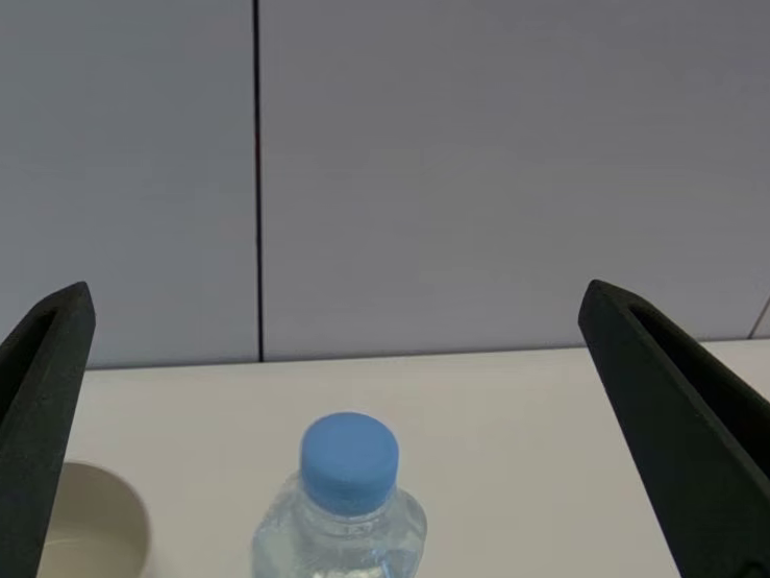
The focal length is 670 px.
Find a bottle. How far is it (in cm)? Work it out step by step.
Position in the image: (339, 539)
Opposite edges: (252, 550), (422, 550)
Size in the image = 422 - 252 = 170 px
Actual size ≈ 6.5 cm
Distance from the camera = focal length · actual size / size in the image = 670 · 6.5 / 170 = 25.6 cm
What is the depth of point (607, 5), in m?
0.390
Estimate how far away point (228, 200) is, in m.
0.449
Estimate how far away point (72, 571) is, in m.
0.377
